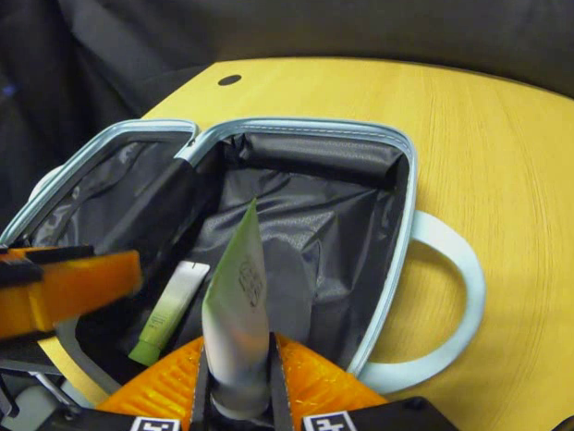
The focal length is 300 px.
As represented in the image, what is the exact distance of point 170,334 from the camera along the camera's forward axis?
21.6cm

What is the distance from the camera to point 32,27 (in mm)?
396

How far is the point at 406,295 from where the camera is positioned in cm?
21.8

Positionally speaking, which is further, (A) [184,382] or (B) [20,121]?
(B) [20,121]

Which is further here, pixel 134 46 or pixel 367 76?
pixel 134 46

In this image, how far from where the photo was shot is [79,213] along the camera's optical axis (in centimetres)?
28.8

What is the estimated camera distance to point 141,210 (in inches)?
9.22

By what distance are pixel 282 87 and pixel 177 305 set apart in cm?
41.8

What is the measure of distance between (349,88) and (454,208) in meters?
0.277

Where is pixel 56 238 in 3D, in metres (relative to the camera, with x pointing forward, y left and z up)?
(0.256, 0.254, -0.031)

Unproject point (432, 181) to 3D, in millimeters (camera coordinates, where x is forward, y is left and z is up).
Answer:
(295, -161, 40)

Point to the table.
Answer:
(551, 203)

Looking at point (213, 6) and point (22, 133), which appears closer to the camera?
point (213, 6)

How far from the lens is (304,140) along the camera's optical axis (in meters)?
0.270

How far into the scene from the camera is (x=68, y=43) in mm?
500

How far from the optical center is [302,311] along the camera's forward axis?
0.714 ft

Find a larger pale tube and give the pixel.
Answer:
[237, 304]

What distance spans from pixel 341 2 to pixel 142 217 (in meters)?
0.512

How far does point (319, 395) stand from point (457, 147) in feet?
1.147
